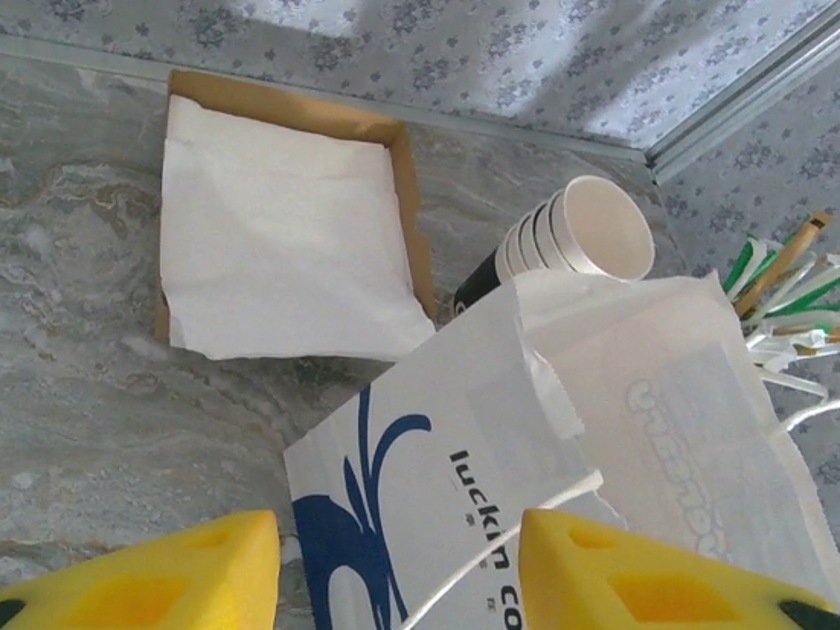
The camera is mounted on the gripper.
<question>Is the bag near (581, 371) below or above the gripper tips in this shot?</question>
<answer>The bag near (581, 371) appears above the gripper tips in the shot.</answer>
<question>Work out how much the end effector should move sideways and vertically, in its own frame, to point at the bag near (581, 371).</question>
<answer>Move 10.1cm to the right and 9.6cm down.</answer>
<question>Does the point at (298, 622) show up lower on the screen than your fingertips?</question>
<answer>Yes.</answer>
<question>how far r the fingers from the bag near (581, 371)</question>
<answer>That's about 25.8cm.</answer>
